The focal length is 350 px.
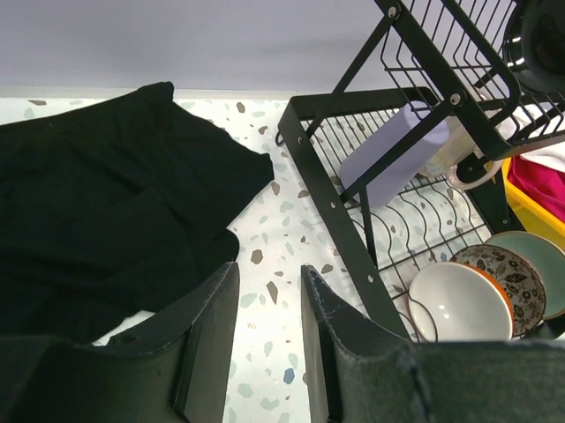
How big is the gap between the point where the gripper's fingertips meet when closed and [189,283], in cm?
22.4

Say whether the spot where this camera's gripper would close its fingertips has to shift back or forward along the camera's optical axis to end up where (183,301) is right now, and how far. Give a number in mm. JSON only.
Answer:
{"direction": "back", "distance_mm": 49}

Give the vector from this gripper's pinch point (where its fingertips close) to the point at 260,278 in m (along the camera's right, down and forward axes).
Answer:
(-0.023, 0.050, 0.251)

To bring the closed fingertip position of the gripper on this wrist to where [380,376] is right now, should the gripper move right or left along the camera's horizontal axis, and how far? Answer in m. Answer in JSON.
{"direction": "right", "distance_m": 0.019}

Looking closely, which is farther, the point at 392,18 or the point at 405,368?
the point at 392,18

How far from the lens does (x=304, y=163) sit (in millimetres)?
446

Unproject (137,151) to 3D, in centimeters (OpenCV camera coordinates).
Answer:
(-17.2, -7.2, 39.1)

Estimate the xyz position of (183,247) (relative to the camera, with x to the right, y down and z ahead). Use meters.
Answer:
(-0.109, 0.034, 0.356)

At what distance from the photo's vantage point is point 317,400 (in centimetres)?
7.8

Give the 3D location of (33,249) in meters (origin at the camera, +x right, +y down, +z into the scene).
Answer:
(-0.209, 0.029, 0.279)

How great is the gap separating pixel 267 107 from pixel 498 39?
0.323 meters

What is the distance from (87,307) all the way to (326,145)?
1.225ft

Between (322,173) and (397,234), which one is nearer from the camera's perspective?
(322,173)

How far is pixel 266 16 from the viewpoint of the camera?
0.437 m

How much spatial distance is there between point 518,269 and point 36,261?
0.523 m

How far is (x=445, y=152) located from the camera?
496 millimetres

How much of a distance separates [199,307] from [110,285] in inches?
10.16

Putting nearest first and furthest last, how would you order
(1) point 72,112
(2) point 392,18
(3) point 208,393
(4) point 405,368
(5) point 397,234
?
1. (4) point 405,368
2. (3) point 208,393
3. (2) point 392,18
4. (1) point 72,112
5. (5) point 397,234

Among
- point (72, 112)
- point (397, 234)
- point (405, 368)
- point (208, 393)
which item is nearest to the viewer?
point (405, 368)

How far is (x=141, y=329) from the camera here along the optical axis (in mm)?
79

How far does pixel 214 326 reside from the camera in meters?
0.094

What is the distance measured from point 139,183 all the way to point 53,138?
0.335 ft

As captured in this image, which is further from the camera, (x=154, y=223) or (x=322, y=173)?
(x=322, y=173)

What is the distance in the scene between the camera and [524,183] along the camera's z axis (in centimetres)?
56.6

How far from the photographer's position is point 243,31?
445 millimetres

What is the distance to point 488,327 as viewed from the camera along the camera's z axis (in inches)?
14.70

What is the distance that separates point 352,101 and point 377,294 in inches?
11.65
